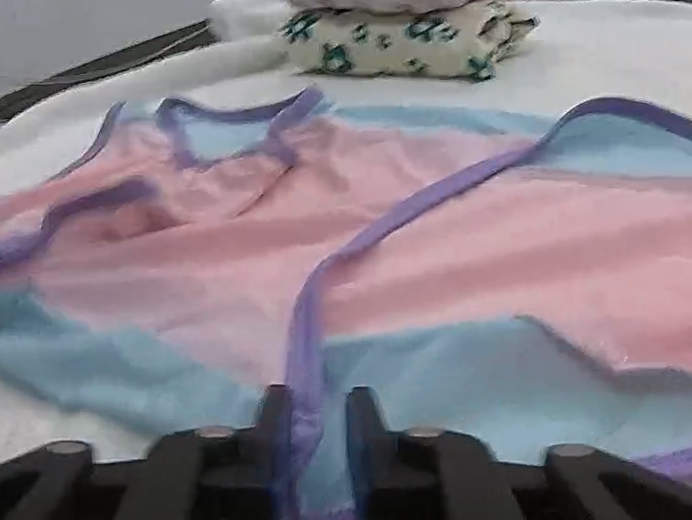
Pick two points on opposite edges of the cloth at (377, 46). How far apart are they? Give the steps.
True span ~ 19.4 cm
Endpoints: (286, 51), (523, 39)
Span in pixels = sqrt((523 - 286)**2 + (51 - 39)**2) = 237 px
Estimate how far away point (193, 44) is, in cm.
88.6
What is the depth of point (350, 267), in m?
0.252
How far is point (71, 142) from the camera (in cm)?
52.6
